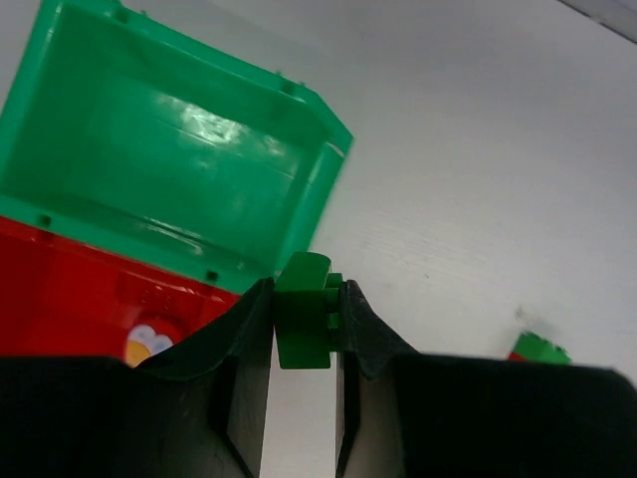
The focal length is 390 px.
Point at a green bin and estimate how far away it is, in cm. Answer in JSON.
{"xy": [153, 148], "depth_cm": 27.3}
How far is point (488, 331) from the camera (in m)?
0.348
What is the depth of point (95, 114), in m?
0.259
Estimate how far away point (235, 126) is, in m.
0.281
